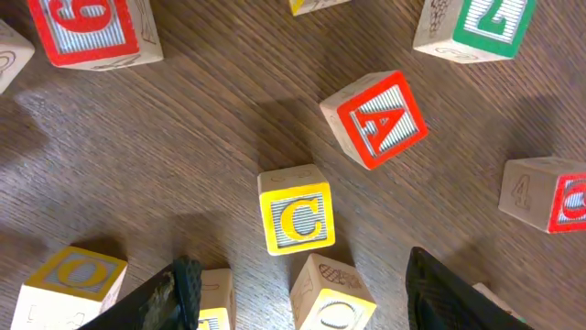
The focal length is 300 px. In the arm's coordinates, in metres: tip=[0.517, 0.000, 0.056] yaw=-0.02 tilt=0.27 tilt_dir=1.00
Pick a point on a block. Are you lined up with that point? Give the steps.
Block: at (294, 187)
Where the gripper would land: (281, 228)
Error right in the picture ≈ 0.006 m
Error up in the picture ≈ 0.018 m
Picture right, in the arm's axes = (cos(yaw), sin(yaw)) = (cos(-0.02), sin(-0.02)) = (1.000, -0.020)
Picture up, in the arm's axes = (-sin(yaw), cos(yaw)) = (0.020, 1.000)
Move = error right * picture right + error up * picture up = 0.006 * (1.000, -0.020) + 0.018 * (0.020, 1.000) = (0.006, 0.018) m
Goal = tip + move = (0.517, 0.000) + (0.006, 0.018) = (0.523, 0.018) m
Distance to move = sqrt(0.006^2 + 0.018^2) = 0.019 m
Lined up (within 0.02 m)? 0.019 < 0.02, so yes
